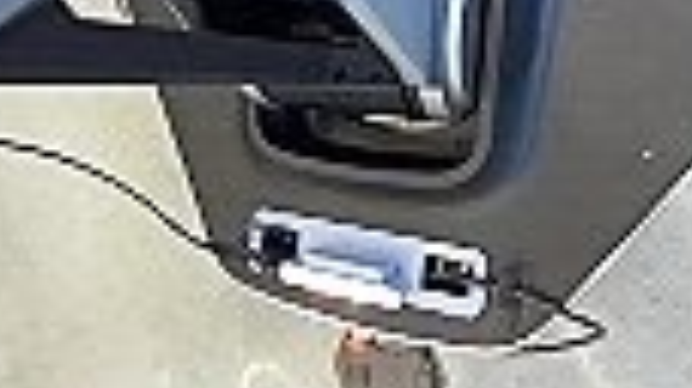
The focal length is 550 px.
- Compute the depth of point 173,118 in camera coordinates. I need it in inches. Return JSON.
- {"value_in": 22.1}
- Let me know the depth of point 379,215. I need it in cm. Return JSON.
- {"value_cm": 44.4}
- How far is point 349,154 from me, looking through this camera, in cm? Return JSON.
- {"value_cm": 47.1}
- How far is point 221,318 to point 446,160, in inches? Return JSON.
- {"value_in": 29.7}
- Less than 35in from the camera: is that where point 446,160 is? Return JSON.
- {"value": true}
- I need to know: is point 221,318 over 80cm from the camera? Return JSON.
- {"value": true}
